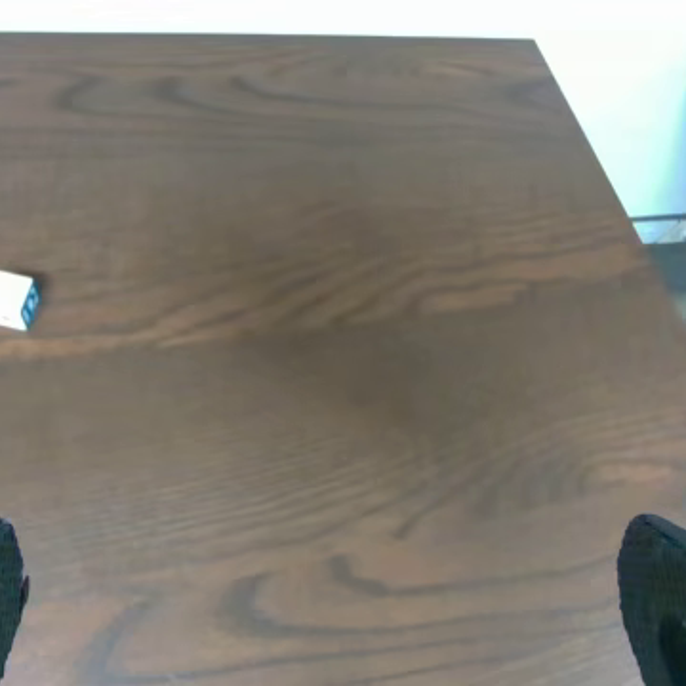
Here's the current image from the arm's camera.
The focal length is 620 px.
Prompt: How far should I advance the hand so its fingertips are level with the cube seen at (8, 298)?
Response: 34.0 centimeters

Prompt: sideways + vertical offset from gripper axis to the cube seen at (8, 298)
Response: 21.8 centimeters to the left, 8.5 centimeters down

